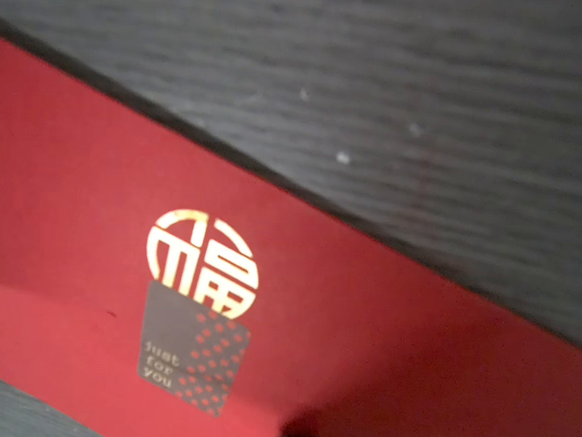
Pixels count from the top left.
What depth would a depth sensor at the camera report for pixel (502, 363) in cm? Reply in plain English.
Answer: 6.0 cm.
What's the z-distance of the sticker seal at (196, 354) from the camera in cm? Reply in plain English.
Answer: Estimated at 8.4 cm.
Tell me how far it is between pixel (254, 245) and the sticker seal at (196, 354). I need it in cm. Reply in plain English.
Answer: That's roughly 3.5 cm.
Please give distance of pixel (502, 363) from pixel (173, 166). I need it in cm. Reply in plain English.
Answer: Looks like 6.9 cm.
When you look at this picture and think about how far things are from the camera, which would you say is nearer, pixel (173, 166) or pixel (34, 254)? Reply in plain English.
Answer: Should be pixel (173, 166).
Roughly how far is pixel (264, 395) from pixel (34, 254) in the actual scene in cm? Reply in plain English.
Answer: Looks like 6.3 cm.
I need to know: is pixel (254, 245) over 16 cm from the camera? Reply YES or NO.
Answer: NO.
